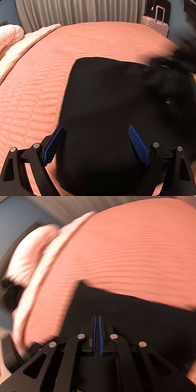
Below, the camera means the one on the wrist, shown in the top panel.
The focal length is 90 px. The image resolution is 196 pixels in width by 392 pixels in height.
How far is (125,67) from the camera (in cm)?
24.2

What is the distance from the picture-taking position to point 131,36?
509 millimetres

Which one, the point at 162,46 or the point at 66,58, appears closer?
the point at 66,58

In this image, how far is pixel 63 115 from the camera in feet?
0.577

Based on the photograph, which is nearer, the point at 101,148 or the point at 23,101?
the point at 101,148

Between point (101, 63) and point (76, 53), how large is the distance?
0.534 ft

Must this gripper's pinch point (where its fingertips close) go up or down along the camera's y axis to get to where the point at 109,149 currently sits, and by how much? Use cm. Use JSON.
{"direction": "down", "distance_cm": 3.9}

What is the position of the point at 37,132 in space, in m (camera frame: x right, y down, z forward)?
(-0.134, 0.073, 0.168)

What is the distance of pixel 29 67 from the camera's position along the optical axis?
0.334 metres

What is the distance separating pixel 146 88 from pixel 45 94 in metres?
0.256

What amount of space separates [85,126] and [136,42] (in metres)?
0.519

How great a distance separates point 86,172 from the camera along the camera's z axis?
106mm

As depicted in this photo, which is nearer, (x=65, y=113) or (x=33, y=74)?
(x=65, y=113)

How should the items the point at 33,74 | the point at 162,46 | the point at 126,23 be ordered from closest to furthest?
the point at 33,74 < the point at 162,46 < the point at 126,23

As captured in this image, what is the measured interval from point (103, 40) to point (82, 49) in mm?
150

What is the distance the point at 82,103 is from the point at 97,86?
2.03 inches

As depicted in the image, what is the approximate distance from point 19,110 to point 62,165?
8.08 inches

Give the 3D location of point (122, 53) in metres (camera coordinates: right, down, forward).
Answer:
(0.097, -0.176, 0.341)

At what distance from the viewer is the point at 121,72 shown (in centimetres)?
23.1

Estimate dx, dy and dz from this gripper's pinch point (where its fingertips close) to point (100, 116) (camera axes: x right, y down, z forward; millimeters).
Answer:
(4, -7, 38)

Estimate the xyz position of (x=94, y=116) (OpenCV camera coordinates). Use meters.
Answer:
(-0.007, 0.033, 0.168)

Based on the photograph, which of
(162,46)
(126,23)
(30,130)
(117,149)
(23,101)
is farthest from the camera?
(126,23)

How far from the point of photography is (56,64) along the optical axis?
0.315m

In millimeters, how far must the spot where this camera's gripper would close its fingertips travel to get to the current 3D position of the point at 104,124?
31

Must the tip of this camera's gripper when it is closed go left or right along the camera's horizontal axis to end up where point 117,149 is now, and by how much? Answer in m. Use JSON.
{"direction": "right", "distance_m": 0.031}

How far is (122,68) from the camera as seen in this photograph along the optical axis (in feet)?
0.784

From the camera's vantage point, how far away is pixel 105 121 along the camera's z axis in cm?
16.1
